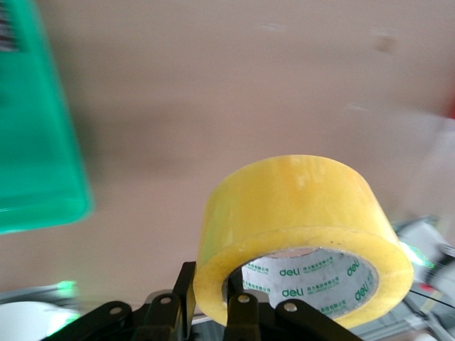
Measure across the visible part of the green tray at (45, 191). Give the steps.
Real span ≈ 27.3 cm
Edges: (45, 39), (45, 226)
Span in the image = 226 − 39 = 187 px
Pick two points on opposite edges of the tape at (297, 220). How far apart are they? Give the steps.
Real span ≈ 9.0 cm
Edges: (201, 238), (399, 243)
Span in the image = √((399 − 201)² + (243 − 238)²) = 198 px
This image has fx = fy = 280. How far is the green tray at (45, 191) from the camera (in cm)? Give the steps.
Distance = focal length × real span ÷ span in the image = 280 × 27.3 ÷ 187 = 40.9 cm
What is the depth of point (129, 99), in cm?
40.0
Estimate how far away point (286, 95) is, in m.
0.479
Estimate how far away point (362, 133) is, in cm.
58.4
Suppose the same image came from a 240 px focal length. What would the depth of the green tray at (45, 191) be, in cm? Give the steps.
Distance = focal length × real span ÷ span in the image = 240 × 27.3 ÷ 187 = 35.0 cm
